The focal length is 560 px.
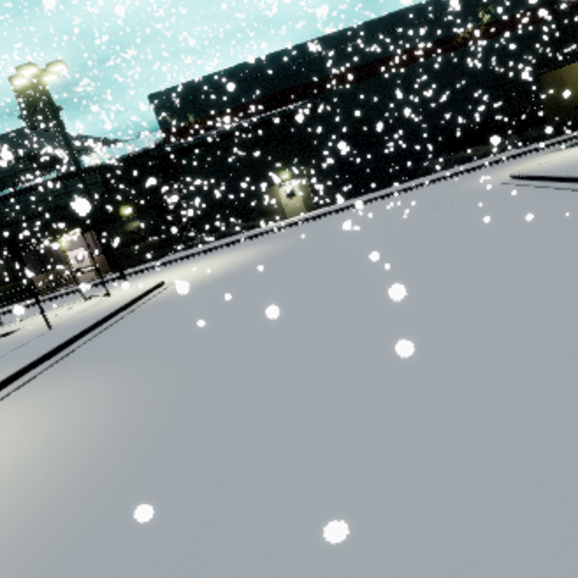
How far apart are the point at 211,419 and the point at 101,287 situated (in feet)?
105

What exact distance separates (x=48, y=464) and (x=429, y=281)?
23.1 feet

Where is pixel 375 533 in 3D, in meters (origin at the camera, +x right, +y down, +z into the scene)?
(0.61, 1.73, 3.78)

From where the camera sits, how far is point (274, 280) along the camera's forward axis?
17.0 meters

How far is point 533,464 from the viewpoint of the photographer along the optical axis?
3937 mm

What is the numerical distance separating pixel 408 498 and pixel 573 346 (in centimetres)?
282

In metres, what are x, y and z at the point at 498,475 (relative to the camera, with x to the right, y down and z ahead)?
(1.57, 1.39, 3.96)

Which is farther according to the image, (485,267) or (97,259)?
(97,259)

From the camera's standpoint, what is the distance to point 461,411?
202 inches

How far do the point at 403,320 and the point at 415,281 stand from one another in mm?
2504

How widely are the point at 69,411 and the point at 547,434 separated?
8062 mm

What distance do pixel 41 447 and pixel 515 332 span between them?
268 inches

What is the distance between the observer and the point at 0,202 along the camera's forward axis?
147 ft

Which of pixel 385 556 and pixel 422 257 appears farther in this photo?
pixel 422 257

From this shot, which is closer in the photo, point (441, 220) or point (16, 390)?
point (16, 390)

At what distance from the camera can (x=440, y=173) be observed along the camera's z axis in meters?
39.3

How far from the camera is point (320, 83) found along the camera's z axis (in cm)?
4115

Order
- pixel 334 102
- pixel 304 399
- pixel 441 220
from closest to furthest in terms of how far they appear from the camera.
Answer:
pixel 304 399
pixel 441 220
pixel 334 102

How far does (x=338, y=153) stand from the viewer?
42.2m

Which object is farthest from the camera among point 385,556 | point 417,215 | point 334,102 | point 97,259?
point 97,259

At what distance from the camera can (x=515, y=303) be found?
25.3 ft

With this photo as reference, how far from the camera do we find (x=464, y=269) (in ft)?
34.9

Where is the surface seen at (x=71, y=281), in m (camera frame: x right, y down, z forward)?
(-17.37, -0.36, 47.54)
